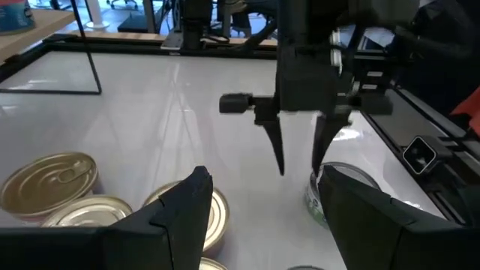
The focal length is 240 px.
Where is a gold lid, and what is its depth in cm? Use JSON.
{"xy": [95, 211], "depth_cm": 22.9}
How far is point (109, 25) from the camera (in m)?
2.946
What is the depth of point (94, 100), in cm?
45.8
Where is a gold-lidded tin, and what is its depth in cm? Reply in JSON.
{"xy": [219, 217], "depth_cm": 23.5}
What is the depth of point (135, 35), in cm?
73.4
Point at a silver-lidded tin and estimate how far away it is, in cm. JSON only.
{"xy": [312, 187], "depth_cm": 28.9}
